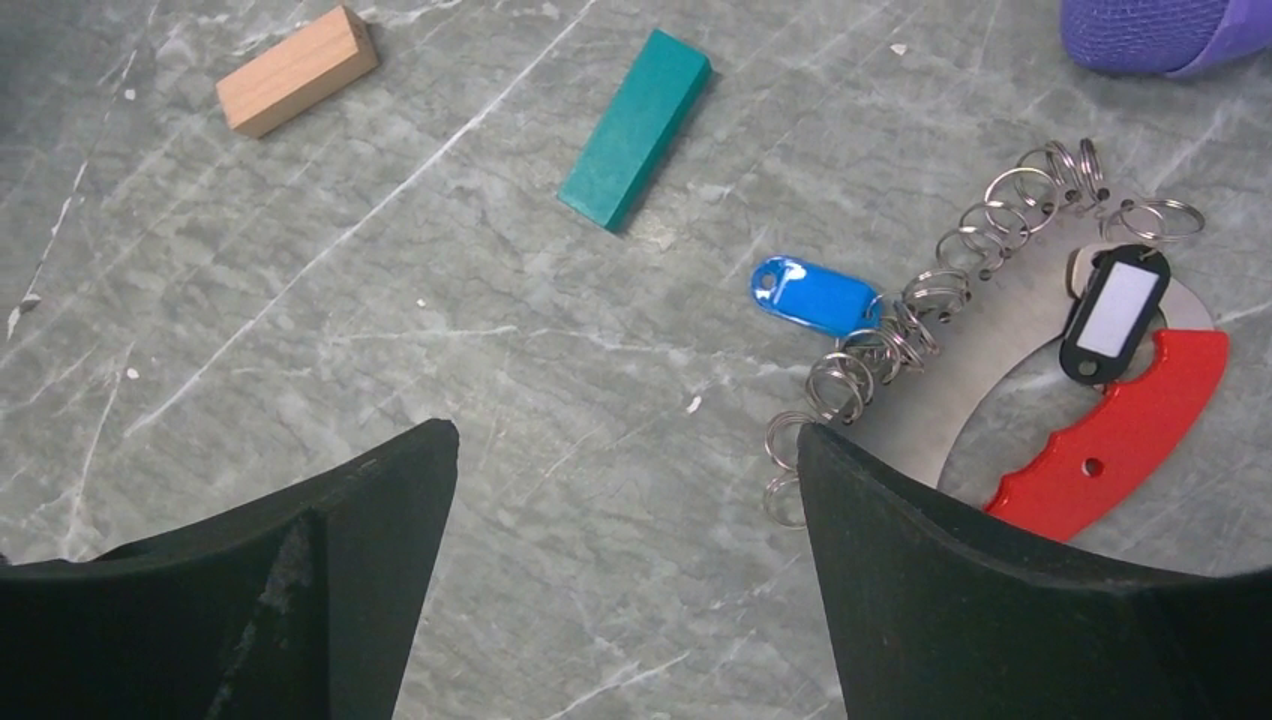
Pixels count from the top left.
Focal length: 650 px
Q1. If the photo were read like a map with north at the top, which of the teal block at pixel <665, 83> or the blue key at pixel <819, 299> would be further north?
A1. the teal block

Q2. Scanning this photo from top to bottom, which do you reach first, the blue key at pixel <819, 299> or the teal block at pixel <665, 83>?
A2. the teal block

